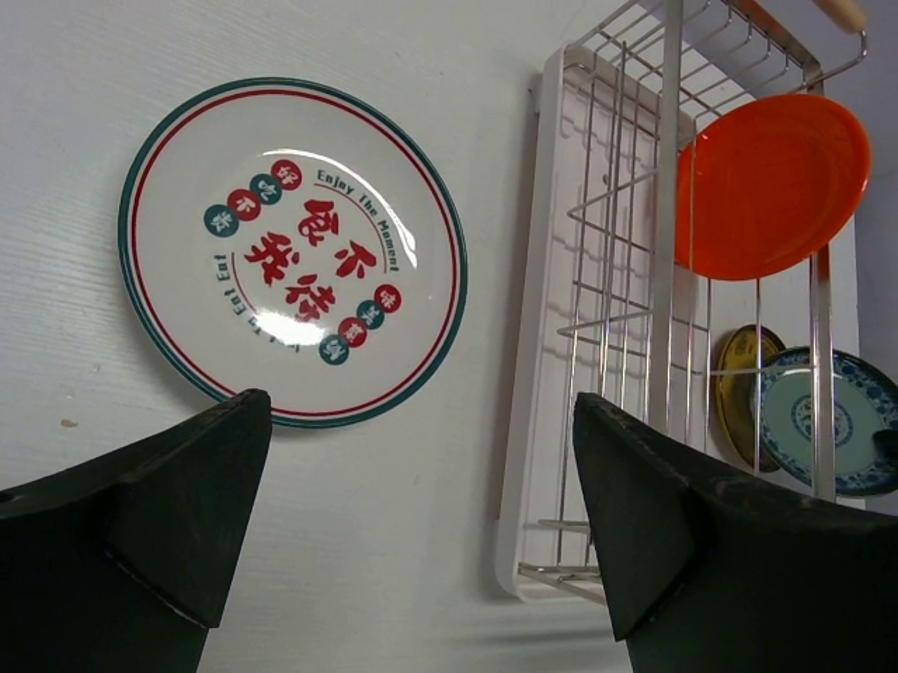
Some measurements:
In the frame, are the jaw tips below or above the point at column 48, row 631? The jaw tips appear above the point at column 48, row 631 in the frame.
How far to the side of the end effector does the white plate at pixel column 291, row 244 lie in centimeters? Something like 8.1 centimeters left.
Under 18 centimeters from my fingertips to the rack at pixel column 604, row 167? Nope
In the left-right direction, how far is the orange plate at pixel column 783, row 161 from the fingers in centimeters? Approximately 26.4 centimeters right.
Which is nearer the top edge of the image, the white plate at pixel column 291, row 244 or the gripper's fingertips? The white plate at pixel column 291, row 244 is nearer the top of the image than the gripper's fingertips.
